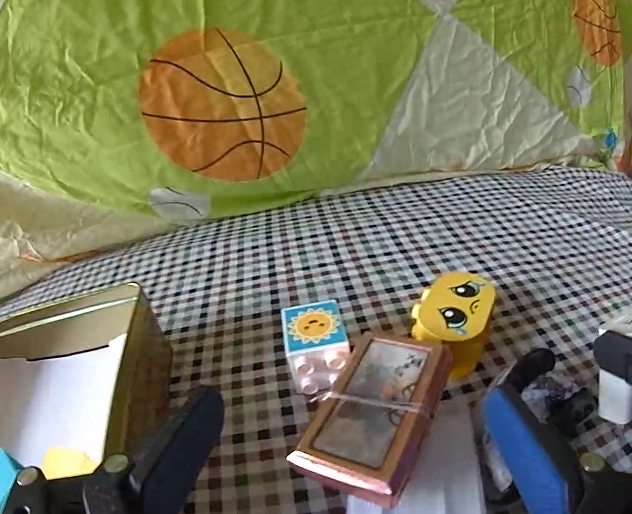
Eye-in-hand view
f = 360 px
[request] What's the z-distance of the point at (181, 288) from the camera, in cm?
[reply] Around 29.0cm.
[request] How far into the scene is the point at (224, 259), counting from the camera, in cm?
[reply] Around 31.9cm.
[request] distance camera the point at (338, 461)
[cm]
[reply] Around 10.4cm.
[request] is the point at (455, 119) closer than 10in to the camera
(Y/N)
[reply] N.
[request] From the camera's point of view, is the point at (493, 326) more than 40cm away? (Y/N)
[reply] N.
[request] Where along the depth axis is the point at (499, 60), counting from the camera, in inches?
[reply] Around 13.4in.
